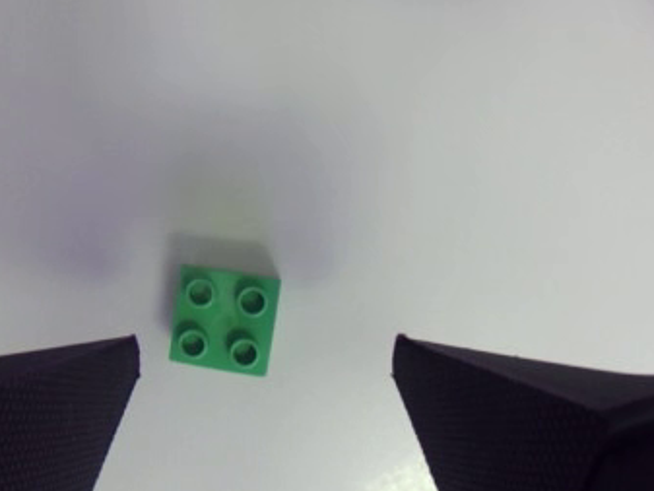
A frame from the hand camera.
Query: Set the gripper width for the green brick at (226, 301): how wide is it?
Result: 0.031 meters.
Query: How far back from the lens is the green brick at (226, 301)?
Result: 0.134 meters.
